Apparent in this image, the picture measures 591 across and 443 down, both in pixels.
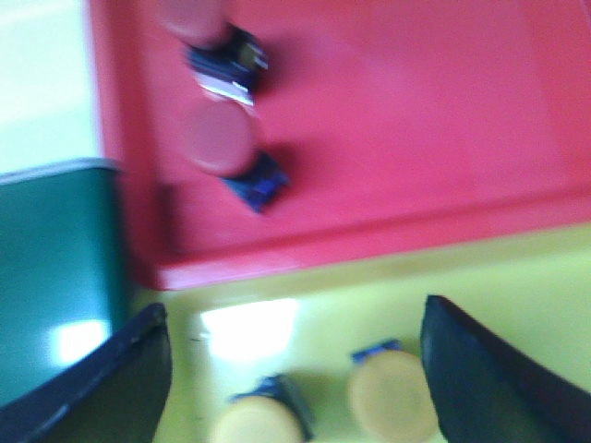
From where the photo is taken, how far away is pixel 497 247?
0.826 ft

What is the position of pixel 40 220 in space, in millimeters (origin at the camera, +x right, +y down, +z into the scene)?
(-123, 4, 224)

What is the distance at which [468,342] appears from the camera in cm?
8.9

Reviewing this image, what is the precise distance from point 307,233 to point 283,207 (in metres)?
0.02

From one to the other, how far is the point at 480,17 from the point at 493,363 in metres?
0.27

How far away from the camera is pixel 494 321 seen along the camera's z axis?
0.850ft

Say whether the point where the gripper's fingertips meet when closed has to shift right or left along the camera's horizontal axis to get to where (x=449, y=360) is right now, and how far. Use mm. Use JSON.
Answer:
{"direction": "right", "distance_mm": 30}

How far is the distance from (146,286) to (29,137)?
151 millimetres

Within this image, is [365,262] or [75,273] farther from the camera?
[365,262]

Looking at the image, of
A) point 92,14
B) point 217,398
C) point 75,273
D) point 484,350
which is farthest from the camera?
point 92,14

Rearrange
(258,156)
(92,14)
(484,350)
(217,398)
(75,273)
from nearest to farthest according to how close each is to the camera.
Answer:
(484,350)
(75,273)
(258,156)
(217,398)
(92,14)

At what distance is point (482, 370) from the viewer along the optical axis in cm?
8.3

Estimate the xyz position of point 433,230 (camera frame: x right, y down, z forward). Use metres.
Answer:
(0.075, 0.010, 0.243)

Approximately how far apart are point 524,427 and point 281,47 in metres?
0.28

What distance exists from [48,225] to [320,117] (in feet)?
0.55

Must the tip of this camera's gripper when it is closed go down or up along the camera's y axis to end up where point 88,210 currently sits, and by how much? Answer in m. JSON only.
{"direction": "up", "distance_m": 0.032}

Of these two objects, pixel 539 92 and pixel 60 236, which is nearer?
pixel 60 236

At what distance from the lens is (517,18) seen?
0.29 m

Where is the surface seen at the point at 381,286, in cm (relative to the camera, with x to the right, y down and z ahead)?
(5.3, 4.5, 26.9)

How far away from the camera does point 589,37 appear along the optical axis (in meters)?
0.28

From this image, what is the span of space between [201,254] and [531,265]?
0.631 feet

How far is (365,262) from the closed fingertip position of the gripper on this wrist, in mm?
134

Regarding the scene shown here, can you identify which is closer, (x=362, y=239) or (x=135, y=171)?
(x=362, y=239)

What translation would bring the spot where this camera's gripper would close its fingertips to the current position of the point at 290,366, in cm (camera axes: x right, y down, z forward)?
(-0.4, 5.9, 14.9)

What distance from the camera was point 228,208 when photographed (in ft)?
0.94

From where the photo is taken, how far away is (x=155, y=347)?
10.1 centimetres

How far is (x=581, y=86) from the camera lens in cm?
27.6
